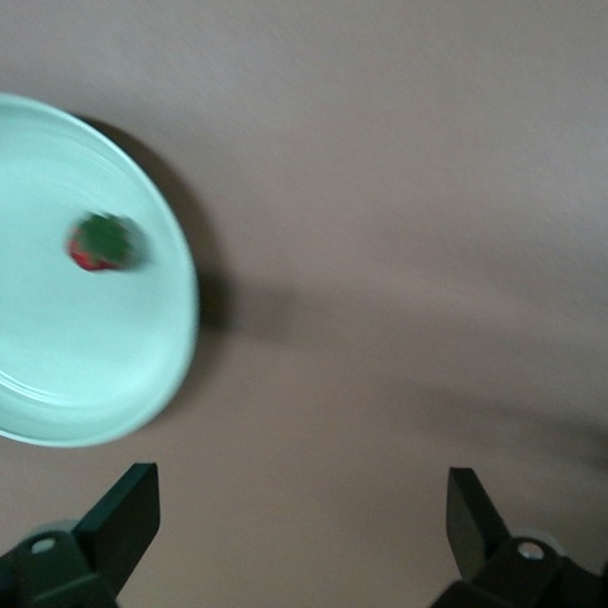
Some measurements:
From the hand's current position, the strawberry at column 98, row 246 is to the left.
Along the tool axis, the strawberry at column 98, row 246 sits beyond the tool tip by 0.10 meters.
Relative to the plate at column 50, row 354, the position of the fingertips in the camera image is lower.
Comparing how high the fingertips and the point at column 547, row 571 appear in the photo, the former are higher.
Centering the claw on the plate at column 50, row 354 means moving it 0.17 meters left and 0.02 meters up.
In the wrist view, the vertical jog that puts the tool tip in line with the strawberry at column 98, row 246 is 0.09 meters up.
